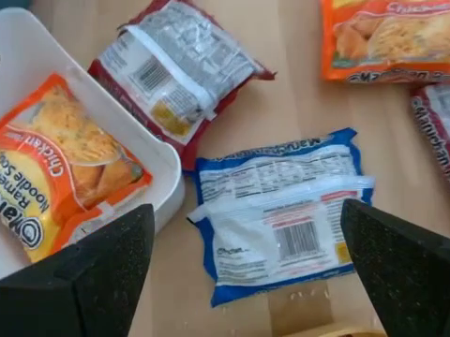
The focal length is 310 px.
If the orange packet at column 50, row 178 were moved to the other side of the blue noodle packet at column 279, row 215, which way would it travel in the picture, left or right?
right
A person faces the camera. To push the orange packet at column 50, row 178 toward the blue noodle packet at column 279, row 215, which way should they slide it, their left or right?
left
